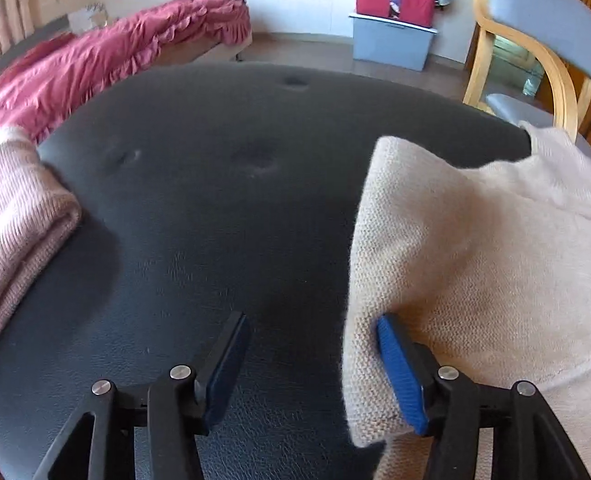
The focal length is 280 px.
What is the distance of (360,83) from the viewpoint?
11.98 inches

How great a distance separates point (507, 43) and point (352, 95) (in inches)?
130.45

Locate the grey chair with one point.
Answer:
(543,13)

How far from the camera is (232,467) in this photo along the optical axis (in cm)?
10.0

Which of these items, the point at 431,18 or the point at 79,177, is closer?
the point at 79,177

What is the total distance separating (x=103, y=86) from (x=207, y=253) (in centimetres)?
84.4

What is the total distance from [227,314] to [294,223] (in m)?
0.074

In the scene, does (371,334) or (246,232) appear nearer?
(371,334)

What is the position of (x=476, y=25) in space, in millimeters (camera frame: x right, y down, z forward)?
(1349, -1660, 1345)

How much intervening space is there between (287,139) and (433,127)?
6.00 inches

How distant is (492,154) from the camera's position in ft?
0.742

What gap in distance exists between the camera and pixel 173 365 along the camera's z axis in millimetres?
134

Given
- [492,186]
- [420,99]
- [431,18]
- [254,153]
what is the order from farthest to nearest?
[431,18] > [420,99] > [254,153] > [492,186]

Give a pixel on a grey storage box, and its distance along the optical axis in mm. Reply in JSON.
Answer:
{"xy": [392, 40], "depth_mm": 1443}

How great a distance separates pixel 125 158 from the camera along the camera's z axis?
9.55 inches

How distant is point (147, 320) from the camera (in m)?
0.148

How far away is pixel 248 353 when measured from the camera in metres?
0.137

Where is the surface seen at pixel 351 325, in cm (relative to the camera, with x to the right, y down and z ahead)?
(2.3, 3.5, 11.1)

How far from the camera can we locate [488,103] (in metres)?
0.532
